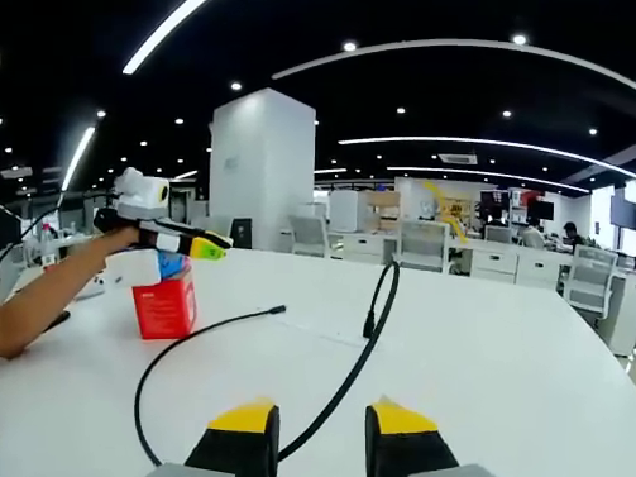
How much farther away does the surface at (x=299, y=190) sit than the surface at (x=497, y=266)? I need it in feet.
5.3 feet
Give me the depth of the surface at (x=411, y=170). I need it in feet.
18.4 feet
Compute the depth of the surface at (x=540, y=216) in camera coordinates. I need it in feet.
12.9 feet
Depth to the surface at (x=310, y=187), please. I need it in feet.
11.9 feet
